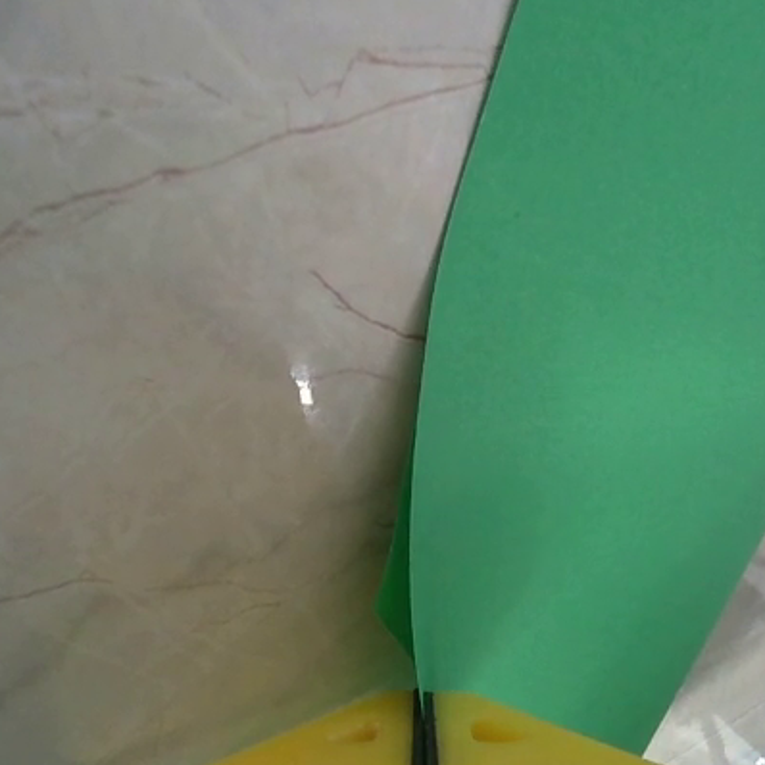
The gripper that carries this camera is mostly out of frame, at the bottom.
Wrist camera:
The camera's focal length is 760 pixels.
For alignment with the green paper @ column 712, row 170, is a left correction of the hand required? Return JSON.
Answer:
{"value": false}
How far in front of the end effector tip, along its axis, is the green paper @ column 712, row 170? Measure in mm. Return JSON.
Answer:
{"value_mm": 24}
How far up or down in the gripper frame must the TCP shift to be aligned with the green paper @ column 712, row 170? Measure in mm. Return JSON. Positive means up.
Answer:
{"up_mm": 63}
